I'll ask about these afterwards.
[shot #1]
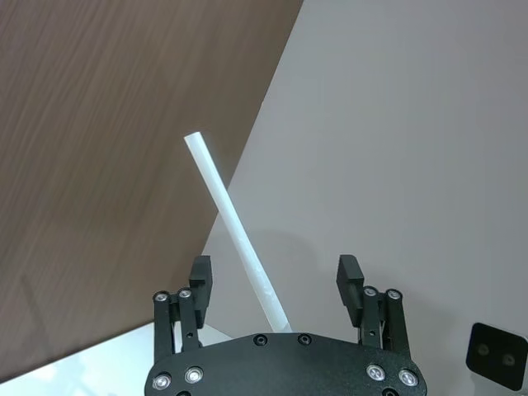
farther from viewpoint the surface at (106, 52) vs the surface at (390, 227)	The surface at (390, 227)
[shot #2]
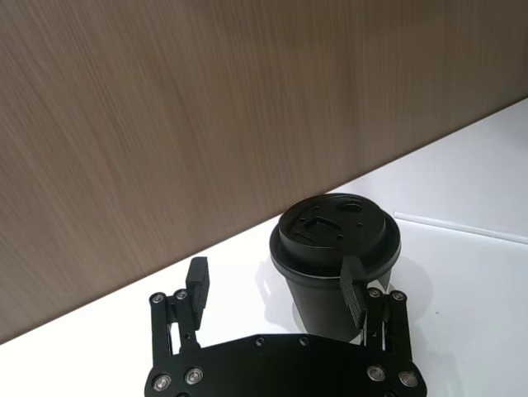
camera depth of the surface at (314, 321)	22.7 cm
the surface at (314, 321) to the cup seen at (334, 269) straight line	5.5 cm
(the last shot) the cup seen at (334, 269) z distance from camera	19.5 cm
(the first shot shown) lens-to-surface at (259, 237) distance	66.8 cm
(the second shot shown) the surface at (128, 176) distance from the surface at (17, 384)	21.5 cm
